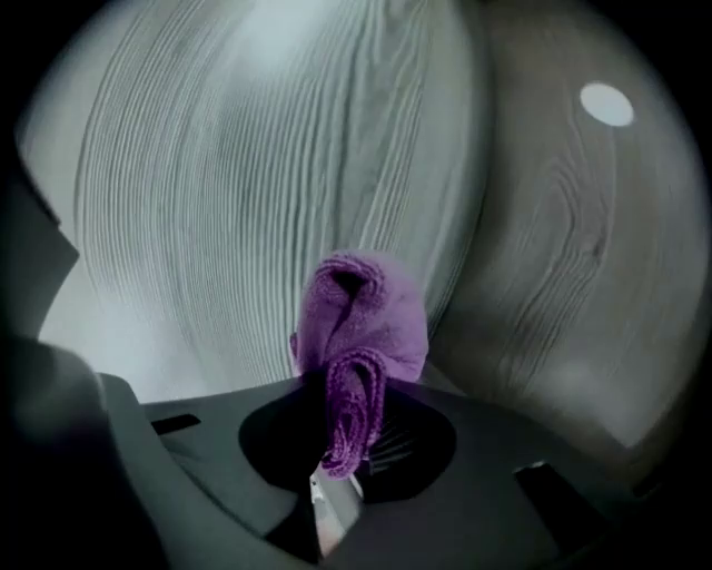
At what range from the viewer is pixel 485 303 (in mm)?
122

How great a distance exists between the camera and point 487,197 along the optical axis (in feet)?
0.362

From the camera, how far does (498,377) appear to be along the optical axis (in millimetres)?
107

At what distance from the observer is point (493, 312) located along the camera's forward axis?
0.379ft

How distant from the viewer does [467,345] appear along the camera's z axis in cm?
13.3

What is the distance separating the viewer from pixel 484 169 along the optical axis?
0.101 metres

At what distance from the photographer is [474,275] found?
129 millimetres

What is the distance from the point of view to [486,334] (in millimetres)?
121

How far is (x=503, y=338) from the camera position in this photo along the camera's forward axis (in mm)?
109
